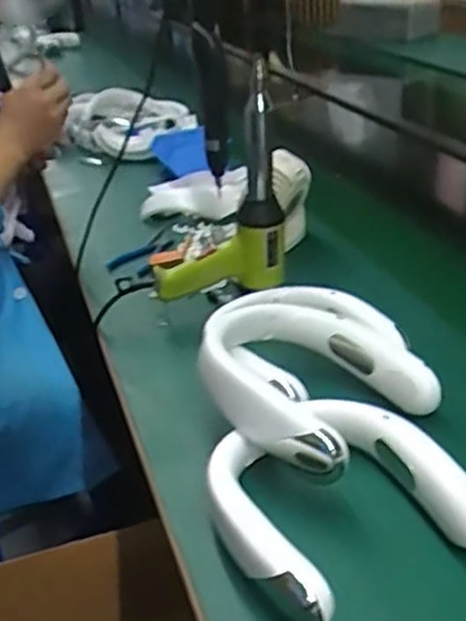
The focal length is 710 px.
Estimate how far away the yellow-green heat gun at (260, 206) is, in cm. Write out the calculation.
Edge pixels: (254, 59), (278, 285)
Actual size ≈ 27.0 cm
Size in the image = √((278 - 254)² + (285 - 59)²) = 227 px
Depth = focal length × actual size / size in the image = 710 × 27.0 / 227 = 84.4 cm
